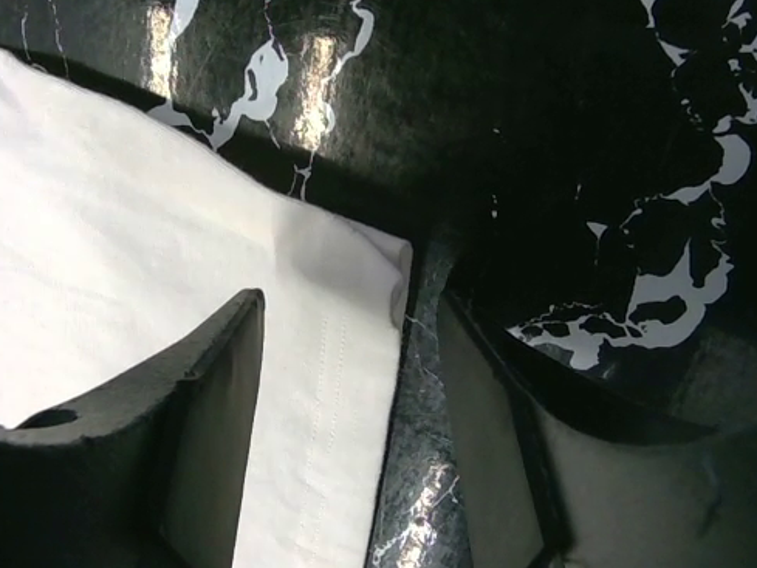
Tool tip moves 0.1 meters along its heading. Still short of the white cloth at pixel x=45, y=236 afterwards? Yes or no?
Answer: no
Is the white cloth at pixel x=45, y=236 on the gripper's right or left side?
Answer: left
